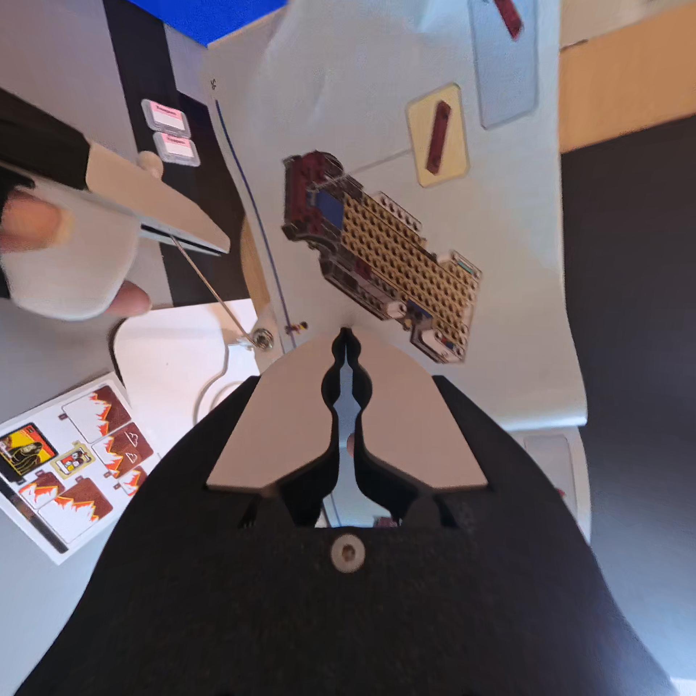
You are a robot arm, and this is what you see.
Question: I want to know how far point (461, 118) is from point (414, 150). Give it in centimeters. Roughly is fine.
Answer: 2cm

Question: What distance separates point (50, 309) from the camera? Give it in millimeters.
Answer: 96mm

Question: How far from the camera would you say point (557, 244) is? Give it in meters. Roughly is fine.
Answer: 0.11m

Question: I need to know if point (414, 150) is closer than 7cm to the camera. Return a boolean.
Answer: False

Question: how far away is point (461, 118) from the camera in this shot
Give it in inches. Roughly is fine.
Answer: 4in

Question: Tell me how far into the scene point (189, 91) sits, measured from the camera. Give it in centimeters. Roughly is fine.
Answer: 28cm

